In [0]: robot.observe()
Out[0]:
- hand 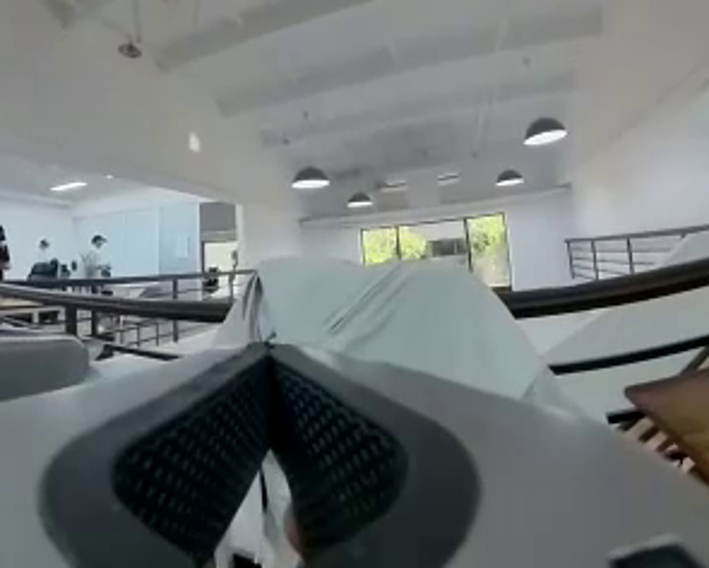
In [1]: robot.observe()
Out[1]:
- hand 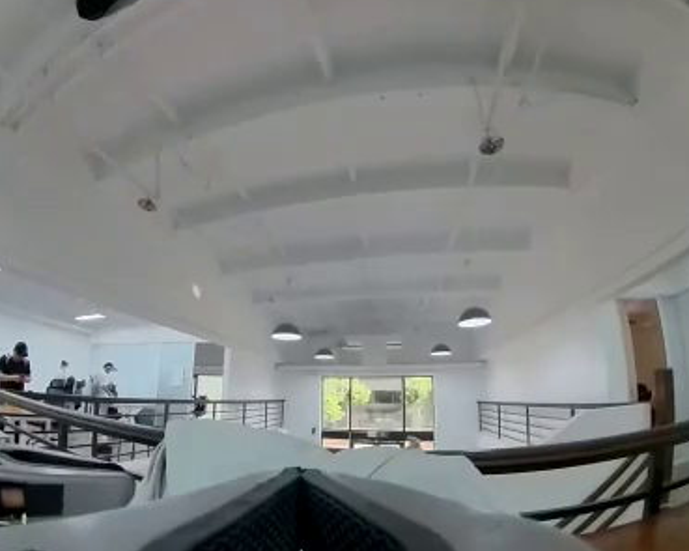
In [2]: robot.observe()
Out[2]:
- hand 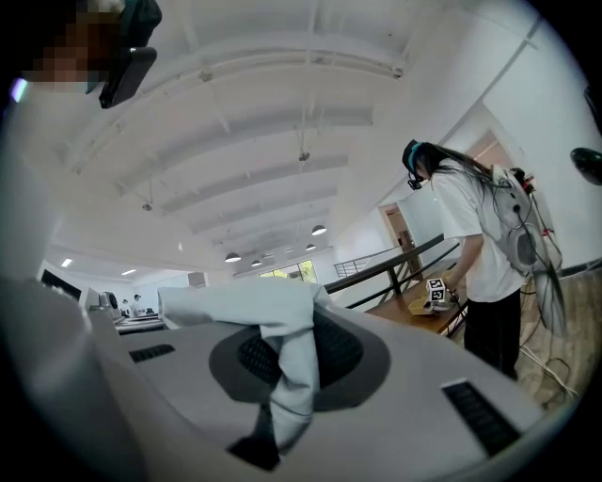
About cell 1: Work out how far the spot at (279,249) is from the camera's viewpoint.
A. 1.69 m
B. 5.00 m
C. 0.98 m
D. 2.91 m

B

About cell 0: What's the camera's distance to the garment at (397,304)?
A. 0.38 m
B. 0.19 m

A

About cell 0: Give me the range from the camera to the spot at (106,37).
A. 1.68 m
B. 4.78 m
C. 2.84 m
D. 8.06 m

C

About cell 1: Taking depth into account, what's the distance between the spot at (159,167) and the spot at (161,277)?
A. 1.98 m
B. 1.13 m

A

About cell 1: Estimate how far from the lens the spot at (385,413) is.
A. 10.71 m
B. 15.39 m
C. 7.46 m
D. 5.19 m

C

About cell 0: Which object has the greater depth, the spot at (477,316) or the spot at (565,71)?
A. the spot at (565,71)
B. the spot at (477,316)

A

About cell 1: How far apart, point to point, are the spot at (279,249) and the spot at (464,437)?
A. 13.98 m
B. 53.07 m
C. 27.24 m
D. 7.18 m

D

